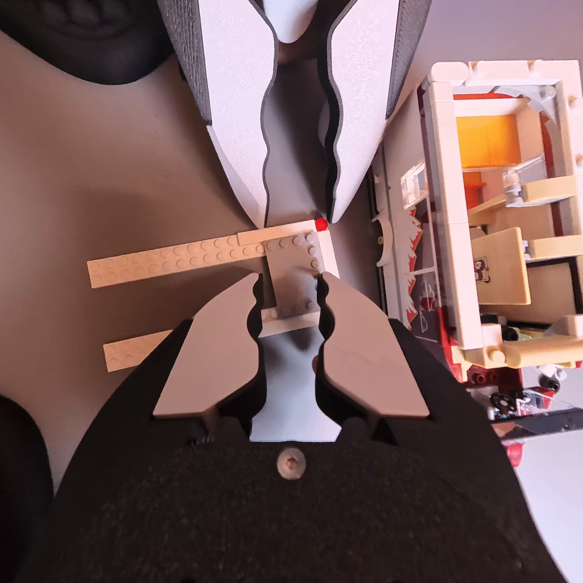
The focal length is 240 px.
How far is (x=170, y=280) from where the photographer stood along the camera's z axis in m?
0.15

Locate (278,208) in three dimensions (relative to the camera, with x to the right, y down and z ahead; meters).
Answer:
(-0.008, -0.054, 0.157)

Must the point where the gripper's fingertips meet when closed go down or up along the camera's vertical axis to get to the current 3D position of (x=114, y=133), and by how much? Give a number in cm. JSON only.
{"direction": "up", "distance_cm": 8.9}

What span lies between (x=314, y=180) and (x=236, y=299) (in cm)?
10.1

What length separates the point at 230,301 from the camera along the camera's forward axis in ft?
0.34

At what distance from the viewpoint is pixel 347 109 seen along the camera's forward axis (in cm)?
10.9

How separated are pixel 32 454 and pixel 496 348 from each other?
23.2cm

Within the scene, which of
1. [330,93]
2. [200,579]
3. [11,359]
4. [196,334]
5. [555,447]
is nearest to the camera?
[200,579]

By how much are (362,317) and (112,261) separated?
0.476 feet

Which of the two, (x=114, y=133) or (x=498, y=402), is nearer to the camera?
(x=498, y=402)

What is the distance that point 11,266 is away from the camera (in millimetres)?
142

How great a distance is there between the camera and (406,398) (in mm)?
66

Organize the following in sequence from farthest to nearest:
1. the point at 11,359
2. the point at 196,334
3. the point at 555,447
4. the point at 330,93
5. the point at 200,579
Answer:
the point at 555,447 → the point at 11,359 → the point at 330,93 → the point at 196,334 → the point at 200,579

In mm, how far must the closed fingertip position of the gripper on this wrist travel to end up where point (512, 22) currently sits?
245

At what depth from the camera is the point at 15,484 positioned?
126 millimetres

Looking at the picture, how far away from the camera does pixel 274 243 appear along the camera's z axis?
0.495 feet

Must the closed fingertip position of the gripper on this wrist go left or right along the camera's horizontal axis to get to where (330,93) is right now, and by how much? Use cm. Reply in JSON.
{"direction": "right", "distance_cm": 1.8}

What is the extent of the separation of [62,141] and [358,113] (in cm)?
17.3

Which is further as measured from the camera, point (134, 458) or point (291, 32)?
point (291, 32)

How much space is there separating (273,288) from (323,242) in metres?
0.04

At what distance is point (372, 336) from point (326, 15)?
0.14 meters

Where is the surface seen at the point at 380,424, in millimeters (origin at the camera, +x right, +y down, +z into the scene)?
(23, 34, 63)

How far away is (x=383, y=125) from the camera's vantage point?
11.5 cm

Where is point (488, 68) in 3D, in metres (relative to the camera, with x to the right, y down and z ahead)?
(0.078, -0.088, 0.097)

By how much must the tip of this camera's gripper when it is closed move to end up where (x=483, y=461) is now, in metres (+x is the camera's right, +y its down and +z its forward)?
(0.043, 0.045, -0.091)

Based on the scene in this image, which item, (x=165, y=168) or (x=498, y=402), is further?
(x=165, y=168)

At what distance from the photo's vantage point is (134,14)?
135 millimetres
